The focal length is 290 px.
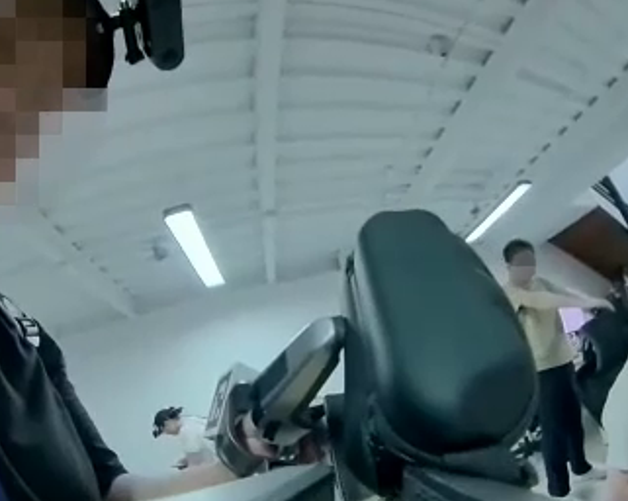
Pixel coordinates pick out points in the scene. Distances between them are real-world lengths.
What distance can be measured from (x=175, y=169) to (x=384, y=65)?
5.247ft

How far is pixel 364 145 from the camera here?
2481 millimetres

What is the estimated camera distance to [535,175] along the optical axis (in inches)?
122.69

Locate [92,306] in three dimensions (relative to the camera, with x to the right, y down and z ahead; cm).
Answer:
(-261.3, 51.7, 313.1)

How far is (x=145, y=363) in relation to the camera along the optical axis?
3193 mm

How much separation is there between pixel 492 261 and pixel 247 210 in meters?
3.720

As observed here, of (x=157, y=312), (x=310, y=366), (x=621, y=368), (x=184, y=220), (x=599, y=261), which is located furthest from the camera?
(x=599, y=261)

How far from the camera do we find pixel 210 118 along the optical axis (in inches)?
75.90

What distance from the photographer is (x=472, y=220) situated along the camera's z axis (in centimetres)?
414.2

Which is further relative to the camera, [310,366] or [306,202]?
[306,202]

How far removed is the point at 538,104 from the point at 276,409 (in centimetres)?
327.0

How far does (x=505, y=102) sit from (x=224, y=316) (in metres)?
3.696

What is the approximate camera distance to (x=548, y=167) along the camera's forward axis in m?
2.908

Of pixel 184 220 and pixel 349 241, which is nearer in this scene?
pixel 184 220

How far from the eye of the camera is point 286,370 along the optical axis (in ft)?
0.581

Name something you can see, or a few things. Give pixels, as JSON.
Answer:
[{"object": "case", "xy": [433, 335]}]

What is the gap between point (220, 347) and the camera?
10.999 feet

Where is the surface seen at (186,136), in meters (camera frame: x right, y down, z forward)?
(-0.853, -0.783, 1.985)
